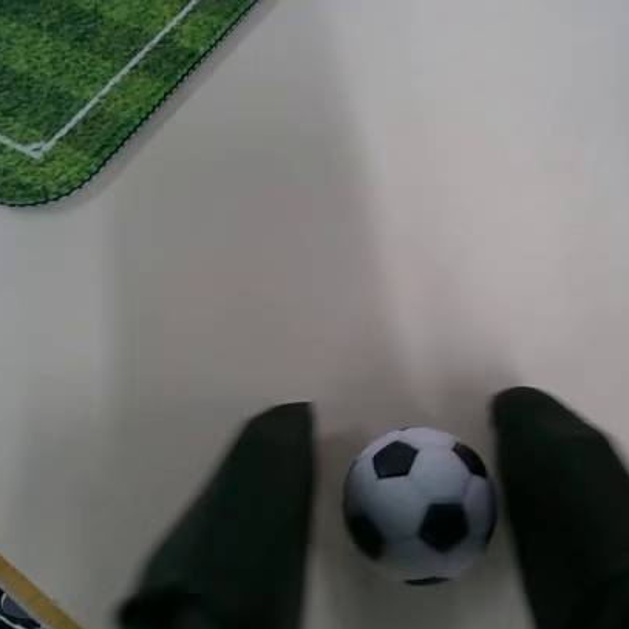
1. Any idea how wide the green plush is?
I can't see the green plush here.
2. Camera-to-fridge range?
I can't find the fridge in this picture.
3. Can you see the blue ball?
no
